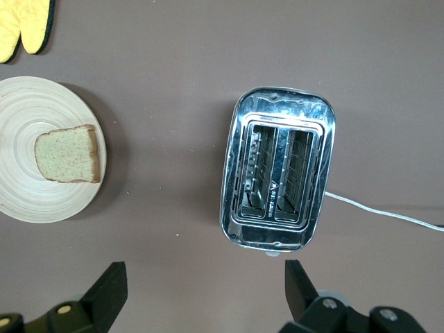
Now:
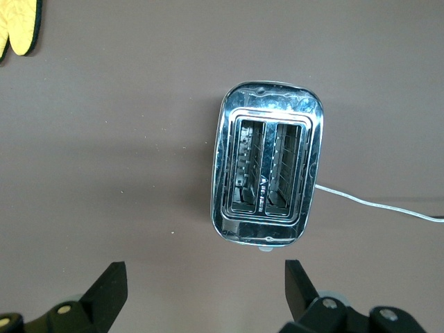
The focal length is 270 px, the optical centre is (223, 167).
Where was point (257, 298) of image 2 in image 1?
[259, 302]
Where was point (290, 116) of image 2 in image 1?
[302, 123]
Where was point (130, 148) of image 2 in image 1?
[137, 149]
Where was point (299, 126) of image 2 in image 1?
[310, 133]
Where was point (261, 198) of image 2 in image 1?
[271, 203]
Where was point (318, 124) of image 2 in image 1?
[330, 131]
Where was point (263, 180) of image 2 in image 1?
[274, 186]
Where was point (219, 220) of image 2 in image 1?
[228, 224]
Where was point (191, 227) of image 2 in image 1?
[196, 229]
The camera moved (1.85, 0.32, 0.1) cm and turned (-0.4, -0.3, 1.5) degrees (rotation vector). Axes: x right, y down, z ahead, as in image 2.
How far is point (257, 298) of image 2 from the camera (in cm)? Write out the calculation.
Same point in image 1: (259, 302)
Lens distortion: small
With the camera's turn undone = (259, 302) rotated by (0.4, 0.3, -1.5) degrees = (264, 299)
Parallax in x = 264 - 257 = 7 px, too small to triangulate
Depth by eye: about 63.1 cm
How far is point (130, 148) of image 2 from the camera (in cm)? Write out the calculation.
Same point in image 1: (137, 149)
Lens distortion: small
With the camera's turn undone = (137, 149) rotated by (0.4, 0.3, -1.5) degrees = (138, 149)
Parallax in x = 138 - 130 = 8 px, too small to triangulate
Depth by eye: about 58.0 cm
